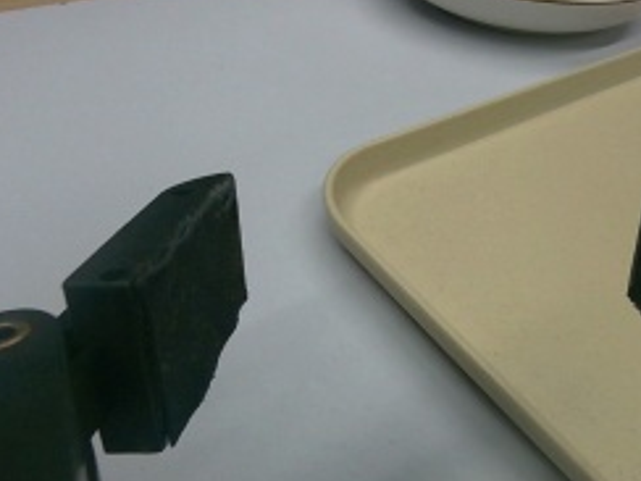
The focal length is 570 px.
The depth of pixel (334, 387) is 14.5 cm.
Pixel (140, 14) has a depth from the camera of 32.8 cm.
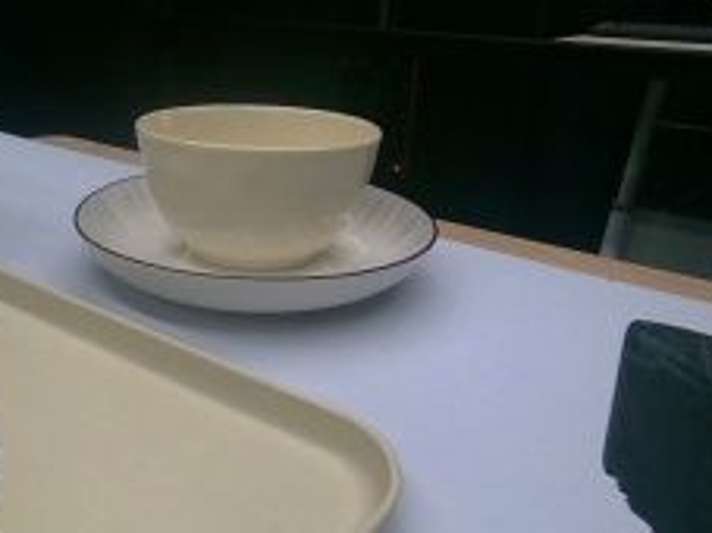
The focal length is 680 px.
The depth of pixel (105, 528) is 17.1 cm.
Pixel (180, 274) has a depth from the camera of 27.0 cm.
